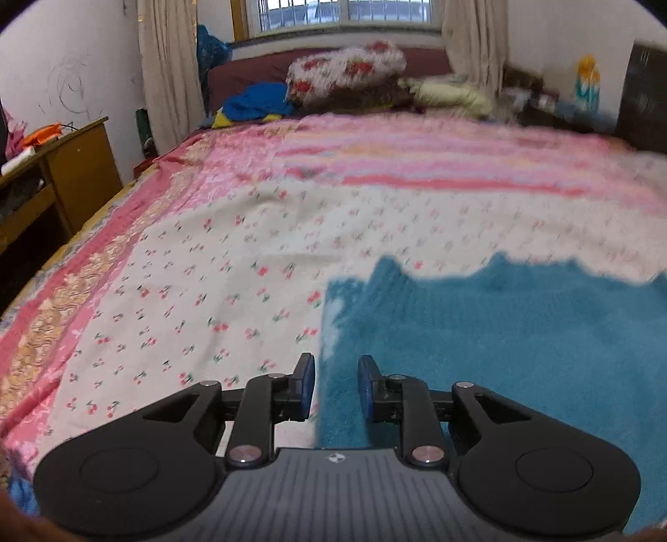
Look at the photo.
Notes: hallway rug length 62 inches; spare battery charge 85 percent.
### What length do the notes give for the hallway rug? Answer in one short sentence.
The hallway rug is 62 inches long.

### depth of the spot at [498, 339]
~19.8 cm.

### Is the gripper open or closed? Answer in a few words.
It is open.

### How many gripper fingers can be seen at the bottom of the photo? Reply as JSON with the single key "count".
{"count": 2}

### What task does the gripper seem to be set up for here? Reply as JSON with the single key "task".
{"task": "handling or folding a garment laid on a bed"}

